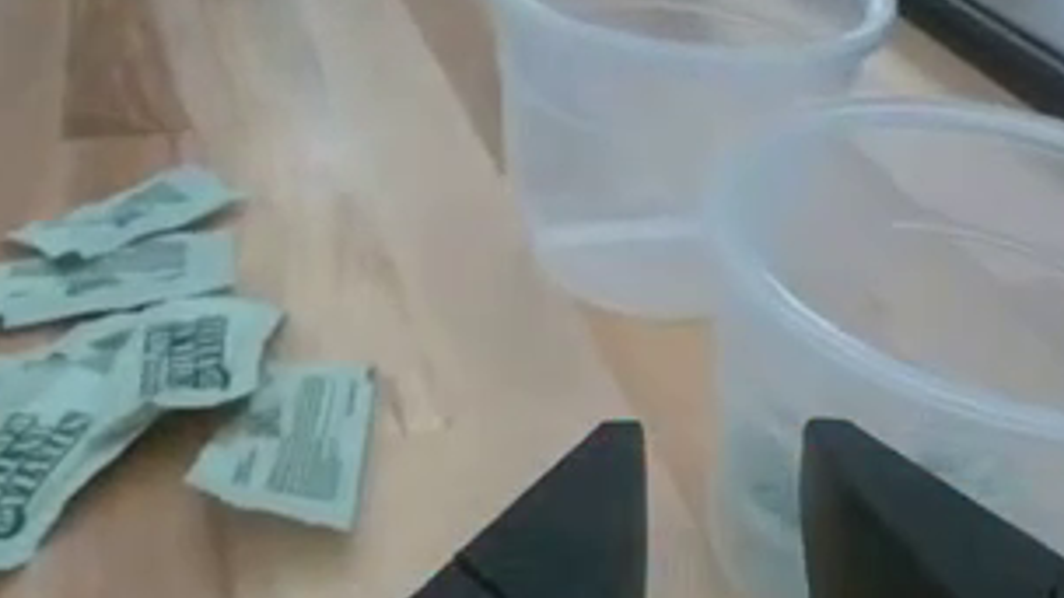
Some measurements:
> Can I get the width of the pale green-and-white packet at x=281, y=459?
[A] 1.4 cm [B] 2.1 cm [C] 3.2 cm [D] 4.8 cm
[C]
